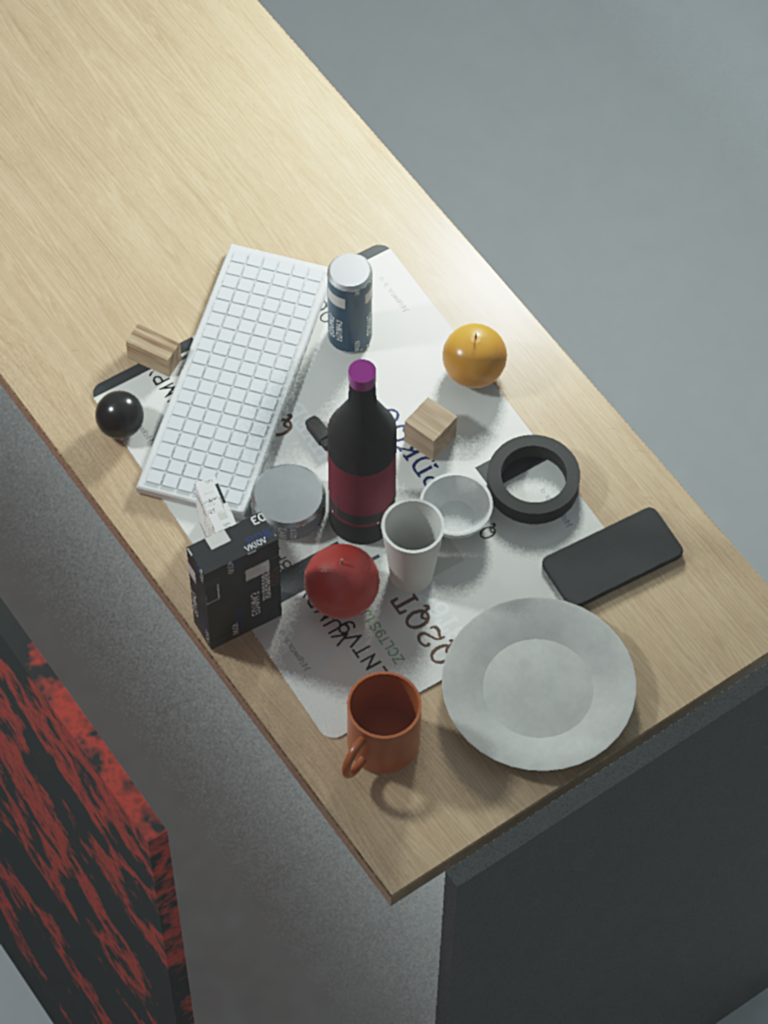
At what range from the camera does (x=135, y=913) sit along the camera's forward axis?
8.889ft

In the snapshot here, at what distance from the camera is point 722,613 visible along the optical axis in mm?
3156

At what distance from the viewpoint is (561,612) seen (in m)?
3.135

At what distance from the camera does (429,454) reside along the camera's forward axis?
324.7cm

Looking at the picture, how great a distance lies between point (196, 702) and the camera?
13.142ft

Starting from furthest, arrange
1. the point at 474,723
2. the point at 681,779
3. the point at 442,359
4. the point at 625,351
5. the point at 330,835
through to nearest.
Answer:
1. the point at 625,351
2. the point at 330,835
3. the point at 442,359
4. the point at 474,723
5. the point at 681,779

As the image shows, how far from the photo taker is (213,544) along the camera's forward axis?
299.7 cm

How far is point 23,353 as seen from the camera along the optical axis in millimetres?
3327

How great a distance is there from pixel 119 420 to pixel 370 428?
0.356 metres

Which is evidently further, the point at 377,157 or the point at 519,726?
the point at 377,157

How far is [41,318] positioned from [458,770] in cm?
76.9

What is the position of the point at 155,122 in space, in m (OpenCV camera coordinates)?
(-0.285, -0.486, 3.505)

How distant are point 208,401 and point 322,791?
50.8 cm

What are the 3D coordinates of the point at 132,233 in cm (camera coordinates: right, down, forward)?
(-30.6, -33.9, 341.8)

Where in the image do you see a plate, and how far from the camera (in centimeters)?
(538, 683), 310.2 centimeters

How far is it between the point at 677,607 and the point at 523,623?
0.177 m

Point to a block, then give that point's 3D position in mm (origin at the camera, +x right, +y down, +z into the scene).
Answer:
[153, 350], at (-269, -189, 3285)

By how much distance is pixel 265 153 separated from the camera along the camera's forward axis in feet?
11.424
